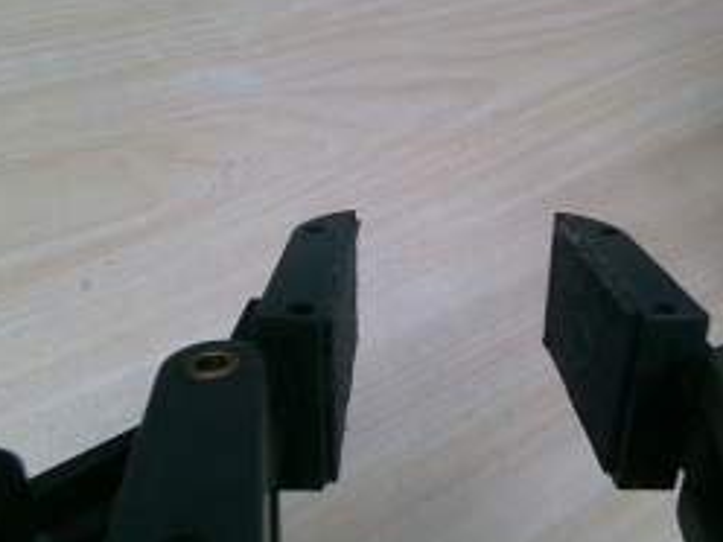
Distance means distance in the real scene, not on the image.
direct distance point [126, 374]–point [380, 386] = 60 mm
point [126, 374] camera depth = 152 mm
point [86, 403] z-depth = 147 mm
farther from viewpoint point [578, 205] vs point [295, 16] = Point [295, 16]
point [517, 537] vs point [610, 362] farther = Point [517, 537]
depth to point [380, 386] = 157 mm
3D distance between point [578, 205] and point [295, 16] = 126 mm
